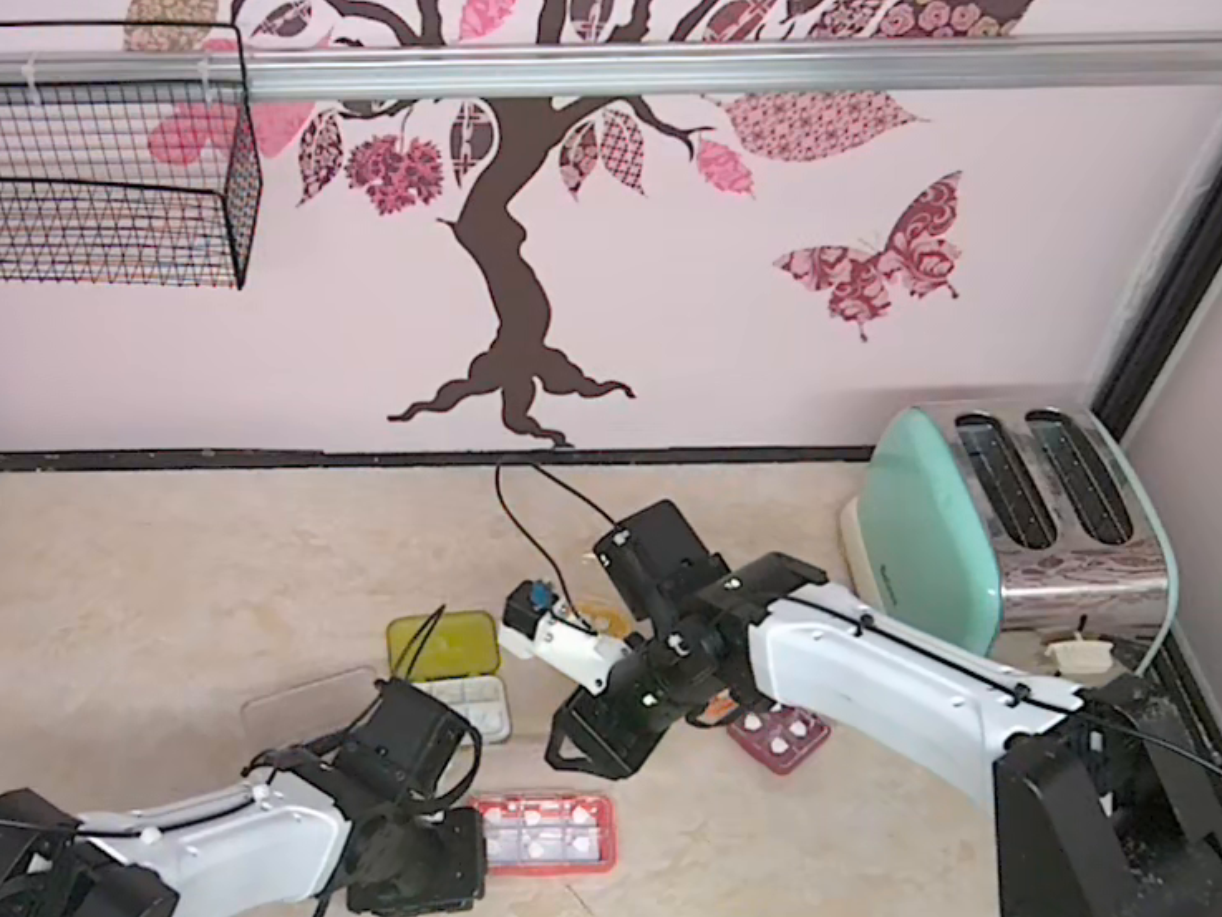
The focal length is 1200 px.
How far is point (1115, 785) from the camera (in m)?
0.58
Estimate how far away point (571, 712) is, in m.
0.82
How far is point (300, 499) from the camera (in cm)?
121.2
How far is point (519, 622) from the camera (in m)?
0.85
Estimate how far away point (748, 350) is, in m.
1.20
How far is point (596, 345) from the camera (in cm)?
119.4
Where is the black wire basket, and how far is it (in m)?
(85, 183), 0.812 m
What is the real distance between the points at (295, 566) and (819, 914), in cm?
55.9
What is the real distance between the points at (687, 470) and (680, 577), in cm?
48.5
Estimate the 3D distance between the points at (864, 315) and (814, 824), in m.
0.51
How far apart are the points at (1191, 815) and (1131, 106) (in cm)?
73.4
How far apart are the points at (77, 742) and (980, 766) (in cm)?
74.1
